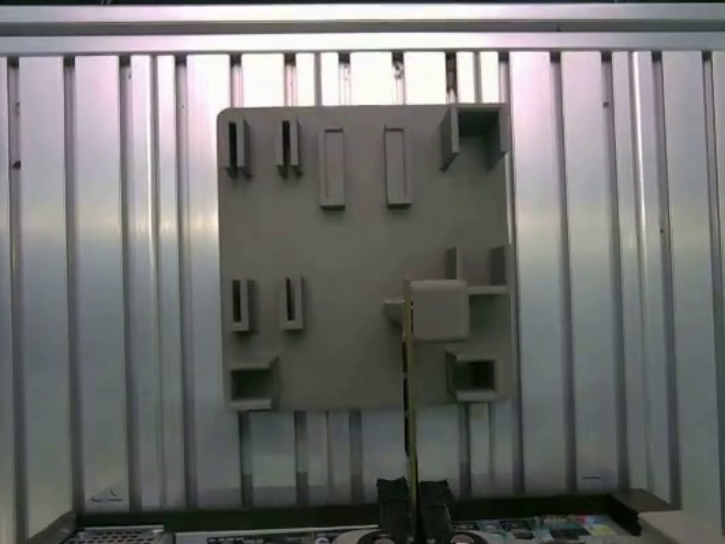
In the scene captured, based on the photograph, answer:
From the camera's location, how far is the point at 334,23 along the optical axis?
1.340ft

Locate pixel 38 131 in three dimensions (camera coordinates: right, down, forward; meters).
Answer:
(-0.234, -0.101, 0.398)

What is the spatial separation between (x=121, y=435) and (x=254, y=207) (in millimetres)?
188

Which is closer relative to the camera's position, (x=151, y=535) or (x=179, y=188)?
(x=151, y=535)

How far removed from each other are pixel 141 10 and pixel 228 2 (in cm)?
97.7

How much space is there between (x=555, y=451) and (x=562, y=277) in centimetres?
12.9

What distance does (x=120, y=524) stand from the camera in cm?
37.3

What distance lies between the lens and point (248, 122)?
0.392 m

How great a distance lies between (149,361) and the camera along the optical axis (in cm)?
38.7

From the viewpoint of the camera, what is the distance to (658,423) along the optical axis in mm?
389

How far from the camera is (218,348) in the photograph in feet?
1.274

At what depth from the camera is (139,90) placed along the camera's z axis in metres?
0.402

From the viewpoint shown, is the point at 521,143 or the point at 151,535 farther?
the point at 521,143

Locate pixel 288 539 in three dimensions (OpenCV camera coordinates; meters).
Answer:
(-0.051, 0.183, 0.360)

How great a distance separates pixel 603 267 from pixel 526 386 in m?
0.106

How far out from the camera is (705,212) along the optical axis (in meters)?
0.401

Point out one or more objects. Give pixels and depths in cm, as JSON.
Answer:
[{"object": "plate", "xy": [353, 236], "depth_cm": 38.7}]
